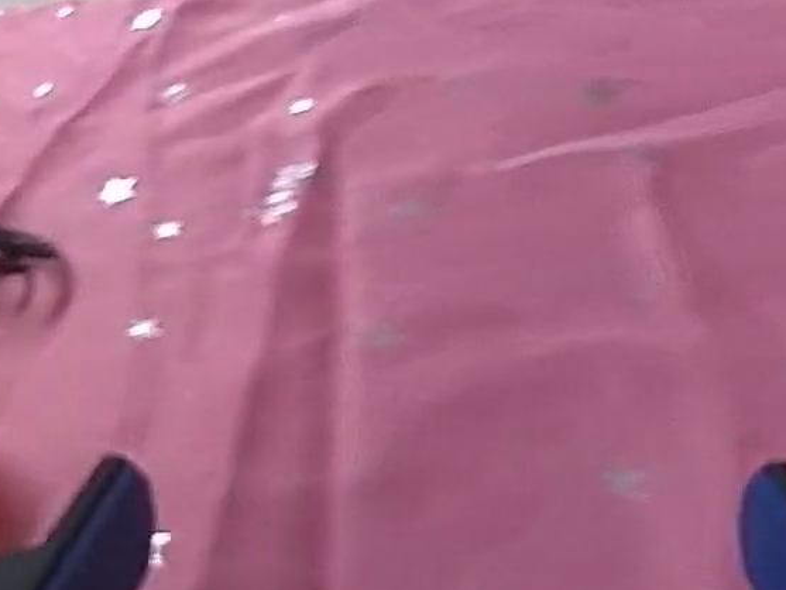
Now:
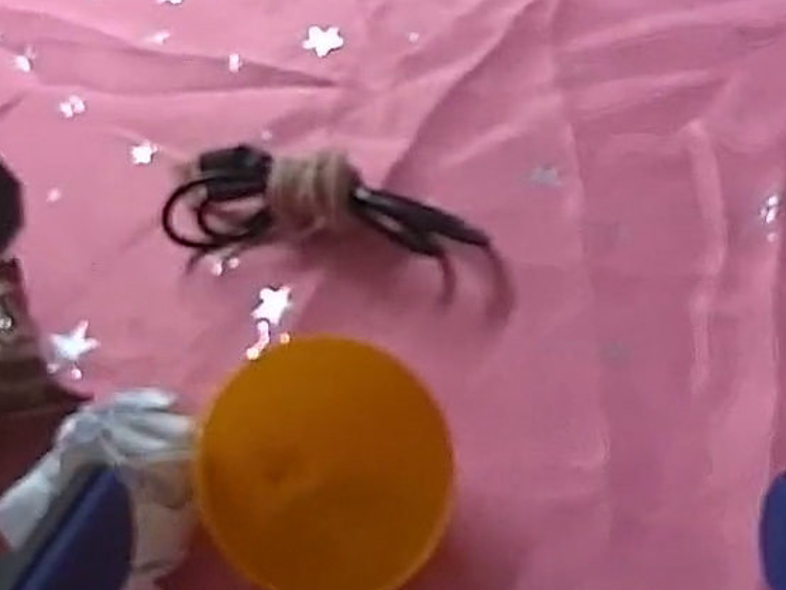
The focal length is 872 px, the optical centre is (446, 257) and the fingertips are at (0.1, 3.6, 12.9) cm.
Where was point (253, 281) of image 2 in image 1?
out of view
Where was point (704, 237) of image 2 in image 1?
[239, 217]
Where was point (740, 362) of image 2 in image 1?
[236, 321]
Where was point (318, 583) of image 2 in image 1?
out of view
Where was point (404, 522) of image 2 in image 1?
out of view
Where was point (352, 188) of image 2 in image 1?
out of view
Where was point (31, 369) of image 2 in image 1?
out of view
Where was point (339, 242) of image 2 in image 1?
out of view
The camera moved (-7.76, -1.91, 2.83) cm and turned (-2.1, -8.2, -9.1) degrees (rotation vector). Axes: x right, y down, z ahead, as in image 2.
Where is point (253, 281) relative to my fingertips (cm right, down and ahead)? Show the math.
Match in image 1: out of view, so can't triangulate
Depth ~ 19.6 cm
Right of the camera = (x - centre x) * depth / focal length = (253 - 446) * 19.6 / 872 = -4.3 cm
Down from the camera = (y - centre y) * depth / focal length = (281 - 257) * 19.6 / 872 = 0.5 cm
Offset = (right, down, depth) - fingertips = (-4.3, 0.5, 19.6) - (0.1, 3.6, 12.9) = (-4.4, -3.1, 6.7) cm
Between the fingers? no
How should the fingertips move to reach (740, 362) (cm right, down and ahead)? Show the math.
Match in image 1: (236, 321)
Lens distortion: small
Corrected for the turn = (236, 321) rotated by (2.1, 8.2, 9.1) degrees = (359, 264)
Parallax in x = 359 - 740 = -381 px
Pixels from centre = 359 - 446 = -87 px
Depth = (focal length * move right - pixels from centre * move ahead) / parallax = (872 * (-7.76) - (-87) * 2.83) / (-381) = (-6766.72 - (-246.21)) / (-381) = -6520.51 / (-381) = 17.1 cm
Right of the camera ~ 6.0 cm
Down from the camera ~ 2.1 cm
Offset = (right, down, depth) - fingertips = (6.0, 2.1, 17.1) - (0.1, 3.6, 12.9) = (5.9, -1.5, 4.2) cm
Between the fingers? no
